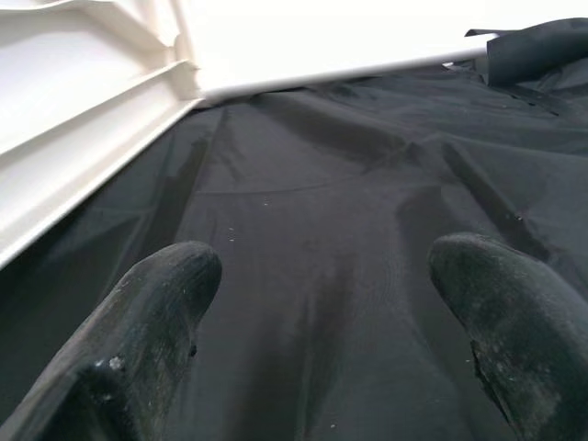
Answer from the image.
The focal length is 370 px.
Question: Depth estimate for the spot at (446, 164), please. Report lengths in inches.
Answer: Around 10.6 inches.

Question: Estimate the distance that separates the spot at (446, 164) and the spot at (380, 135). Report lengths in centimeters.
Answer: Around 6.8 centimeters.

